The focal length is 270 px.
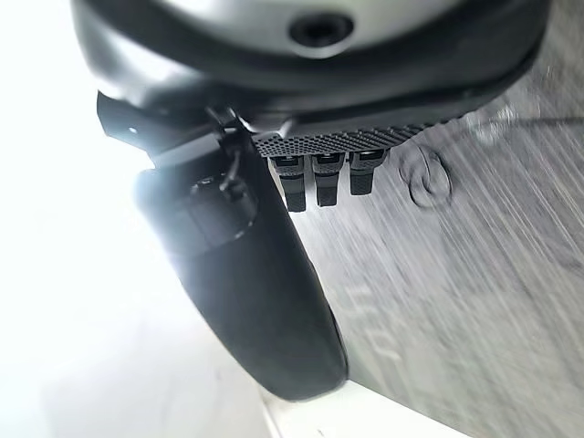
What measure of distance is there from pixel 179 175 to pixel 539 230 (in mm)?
829

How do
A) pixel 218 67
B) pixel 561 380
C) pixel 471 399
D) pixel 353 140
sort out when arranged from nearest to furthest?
pixel 218 67 < pixel 353 140 < pixel 561 380 < pixel 471 399

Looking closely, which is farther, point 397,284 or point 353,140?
point 397,284

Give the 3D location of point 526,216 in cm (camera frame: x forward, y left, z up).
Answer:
(64.9, -55.5, 2.7)

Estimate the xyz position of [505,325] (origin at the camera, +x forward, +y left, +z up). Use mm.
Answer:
(801, -622, -283)

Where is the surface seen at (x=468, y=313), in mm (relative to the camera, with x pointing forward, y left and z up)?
(902, -580, -279)

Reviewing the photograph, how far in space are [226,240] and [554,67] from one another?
73.9cm

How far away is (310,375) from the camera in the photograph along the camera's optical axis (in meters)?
0.09

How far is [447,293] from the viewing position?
3.121 ft

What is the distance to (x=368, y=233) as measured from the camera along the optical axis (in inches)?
48.66

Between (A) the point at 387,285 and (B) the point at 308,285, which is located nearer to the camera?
(B) the point at 308,285

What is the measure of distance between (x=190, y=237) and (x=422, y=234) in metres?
1.01

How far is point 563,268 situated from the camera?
2.033ft

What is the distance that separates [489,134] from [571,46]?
0.21 m

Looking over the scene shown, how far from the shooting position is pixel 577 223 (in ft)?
1.86

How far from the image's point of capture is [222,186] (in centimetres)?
6.6

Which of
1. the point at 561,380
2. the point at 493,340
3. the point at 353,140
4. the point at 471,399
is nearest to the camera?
the point at 353,140

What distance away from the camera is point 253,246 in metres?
0.07

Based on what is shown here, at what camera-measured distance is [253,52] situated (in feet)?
0.17

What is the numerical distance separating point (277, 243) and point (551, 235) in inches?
31.58

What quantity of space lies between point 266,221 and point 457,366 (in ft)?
4.12

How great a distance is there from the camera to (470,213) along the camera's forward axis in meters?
0.77
